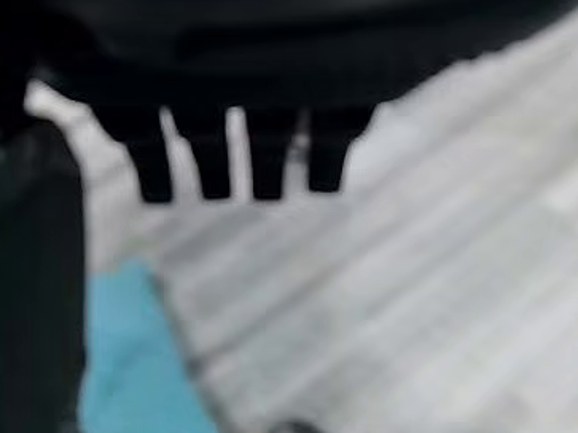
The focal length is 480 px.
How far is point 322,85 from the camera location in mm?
73

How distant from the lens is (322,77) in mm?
70

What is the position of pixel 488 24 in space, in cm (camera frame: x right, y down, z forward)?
(2.7, -2.6, 6.6)

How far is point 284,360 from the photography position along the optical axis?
610 millimetres

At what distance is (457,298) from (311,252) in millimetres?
198

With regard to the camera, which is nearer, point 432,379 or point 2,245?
point 2,245

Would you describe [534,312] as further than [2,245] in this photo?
Yes

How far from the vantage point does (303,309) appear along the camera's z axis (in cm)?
63.7

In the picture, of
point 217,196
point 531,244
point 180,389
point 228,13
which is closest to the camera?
point 228,13

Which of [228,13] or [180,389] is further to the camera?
[180,389]

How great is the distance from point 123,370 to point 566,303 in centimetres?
54.1

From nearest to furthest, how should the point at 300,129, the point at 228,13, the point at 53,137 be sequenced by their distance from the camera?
the point at 228,13 < the point at 53,137 < the point at 300,129

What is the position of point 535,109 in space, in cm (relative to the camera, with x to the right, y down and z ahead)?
(37.7, -16.6, 75.7)

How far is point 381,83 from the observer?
0.247 feet

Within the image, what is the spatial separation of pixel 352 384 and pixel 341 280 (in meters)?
0.131

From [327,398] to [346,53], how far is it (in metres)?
0.578

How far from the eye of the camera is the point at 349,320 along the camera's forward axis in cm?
62.8

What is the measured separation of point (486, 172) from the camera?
71.3cm

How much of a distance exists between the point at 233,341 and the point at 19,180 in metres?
0.581

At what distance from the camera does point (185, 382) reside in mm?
541

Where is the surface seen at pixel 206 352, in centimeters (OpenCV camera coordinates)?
(-10.9, 17.6, 61.8)

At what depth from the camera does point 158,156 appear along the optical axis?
12.4cm

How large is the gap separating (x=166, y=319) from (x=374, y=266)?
291 millimetres
